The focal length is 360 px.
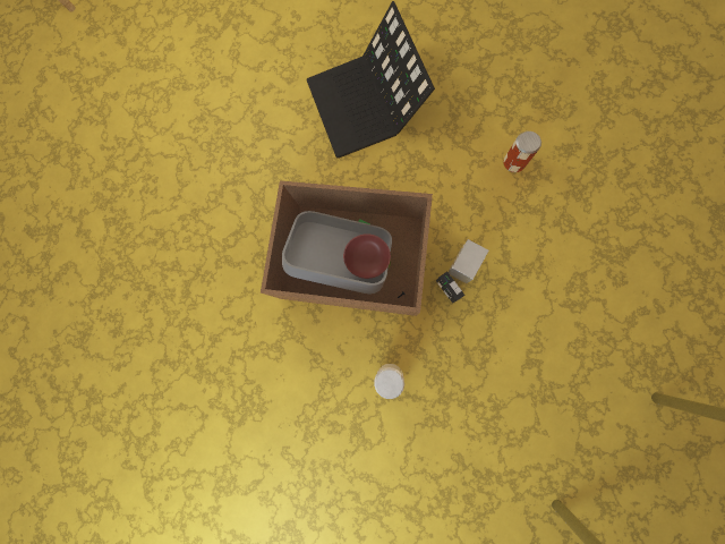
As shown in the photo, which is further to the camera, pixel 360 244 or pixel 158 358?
pixel 158 358

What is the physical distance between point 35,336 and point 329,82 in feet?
4.016

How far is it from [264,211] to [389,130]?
0.462 metres

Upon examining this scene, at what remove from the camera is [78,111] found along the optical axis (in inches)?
48.77

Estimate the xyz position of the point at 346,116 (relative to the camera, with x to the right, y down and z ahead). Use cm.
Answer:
(-5.2, -49.4, 113.1)

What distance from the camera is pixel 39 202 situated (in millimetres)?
1193

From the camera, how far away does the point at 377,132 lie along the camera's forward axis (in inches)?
43.72

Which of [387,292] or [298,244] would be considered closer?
[298,244]

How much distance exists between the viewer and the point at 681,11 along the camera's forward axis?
43.31 inches

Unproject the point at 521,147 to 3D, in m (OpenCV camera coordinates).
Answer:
(0.423, -0.329, 0.947)

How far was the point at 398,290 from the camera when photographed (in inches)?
40.66

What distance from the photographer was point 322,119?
1.136m

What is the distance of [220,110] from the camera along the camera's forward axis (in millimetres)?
1189

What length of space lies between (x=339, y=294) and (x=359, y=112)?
577 millimetres

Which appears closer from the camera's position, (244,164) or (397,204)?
(397,204)

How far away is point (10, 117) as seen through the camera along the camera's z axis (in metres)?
1.261

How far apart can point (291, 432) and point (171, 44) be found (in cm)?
135.4
